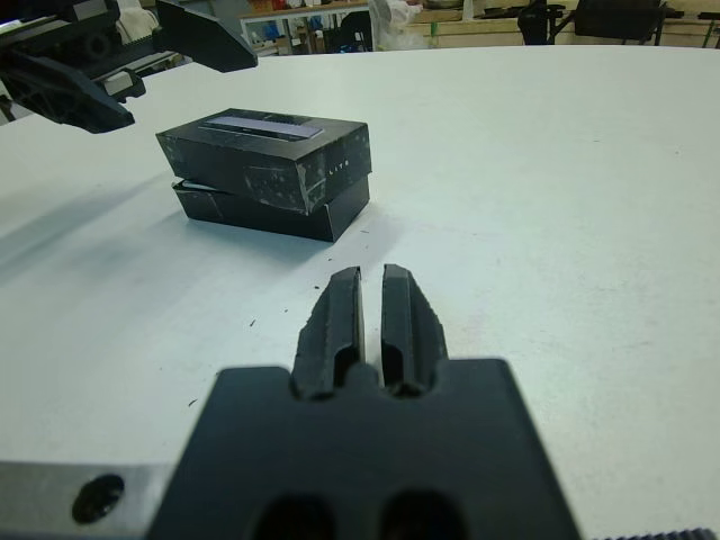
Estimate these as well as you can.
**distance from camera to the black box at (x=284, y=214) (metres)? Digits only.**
0.180

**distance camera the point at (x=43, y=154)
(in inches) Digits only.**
14.5

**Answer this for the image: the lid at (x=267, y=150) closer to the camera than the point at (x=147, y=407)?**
No.

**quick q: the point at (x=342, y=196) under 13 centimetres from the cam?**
No.

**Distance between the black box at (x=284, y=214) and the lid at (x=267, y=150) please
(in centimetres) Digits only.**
3.4

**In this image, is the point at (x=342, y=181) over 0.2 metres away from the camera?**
No.

